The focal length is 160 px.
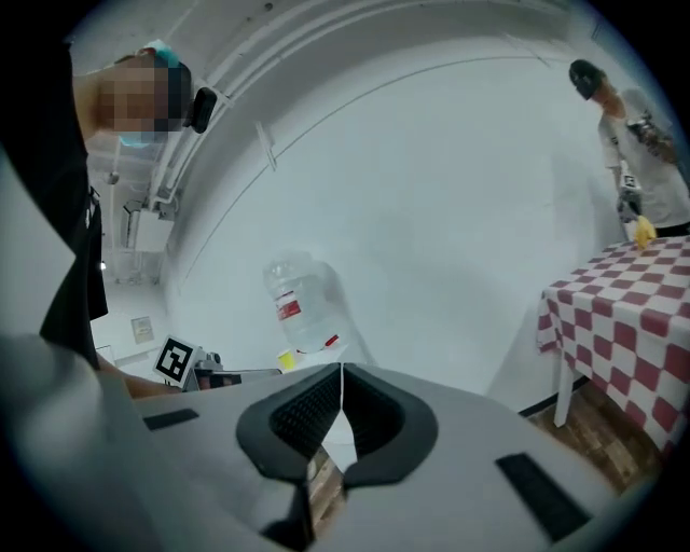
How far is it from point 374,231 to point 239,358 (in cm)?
161.5

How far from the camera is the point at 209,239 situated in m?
1.384

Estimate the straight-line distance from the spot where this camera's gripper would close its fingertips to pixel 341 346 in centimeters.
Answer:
65.0

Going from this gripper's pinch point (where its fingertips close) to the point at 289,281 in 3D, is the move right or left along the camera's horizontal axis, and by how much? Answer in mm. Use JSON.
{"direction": "left", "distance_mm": 229}

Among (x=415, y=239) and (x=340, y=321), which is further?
(x=340, y=321)

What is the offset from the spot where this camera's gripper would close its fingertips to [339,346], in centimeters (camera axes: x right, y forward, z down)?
(-1.7, 60.2, 24.1)

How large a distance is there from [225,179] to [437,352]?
6.999ft

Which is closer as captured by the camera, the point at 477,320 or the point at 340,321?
the point at 477,320

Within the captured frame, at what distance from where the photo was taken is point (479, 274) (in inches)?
22.54

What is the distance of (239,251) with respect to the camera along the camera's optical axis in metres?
1.161

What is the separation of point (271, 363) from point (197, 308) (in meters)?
1.459

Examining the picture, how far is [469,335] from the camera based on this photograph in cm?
59.9

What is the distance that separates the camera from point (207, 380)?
6.57 inches

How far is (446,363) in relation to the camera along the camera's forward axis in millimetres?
643

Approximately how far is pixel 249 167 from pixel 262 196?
39.1cm

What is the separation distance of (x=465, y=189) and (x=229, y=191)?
1.766m

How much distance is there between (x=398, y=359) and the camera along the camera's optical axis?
739 millimetres

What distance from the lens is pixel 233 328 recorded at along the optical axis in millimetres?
1304

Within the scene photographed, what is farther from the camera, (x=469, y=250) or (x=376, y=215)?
(x=376, y=215)

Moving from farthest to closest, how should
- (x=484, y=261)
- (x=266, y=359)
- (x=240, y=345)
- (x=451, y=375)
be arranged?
1. (x=240, y=345)
2. (x=266, y=359)
3. (x=451, y=375)
4. (x=484, y=261)

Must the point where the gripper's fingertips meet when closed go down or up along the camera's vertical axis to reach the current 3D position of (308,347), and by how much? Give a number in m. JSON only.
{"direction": "down", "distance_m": 0.241}

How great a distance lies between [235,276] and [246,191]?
0.705 m

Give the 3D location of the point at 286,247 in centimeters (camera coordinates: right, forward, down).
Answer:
(-35.8, 95.7, -21.2)

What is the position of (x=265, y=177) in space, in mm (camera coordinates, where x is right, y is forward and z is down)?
(-575, 1002, -765)

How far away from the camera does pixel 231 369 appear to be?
1442 mm

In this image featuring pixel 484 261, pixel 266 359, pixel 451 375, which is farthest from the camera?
pixel 266 359

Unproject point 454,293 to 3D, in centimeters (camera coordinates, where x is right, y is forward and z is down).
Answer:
(47.2, 62.1, 5.1)
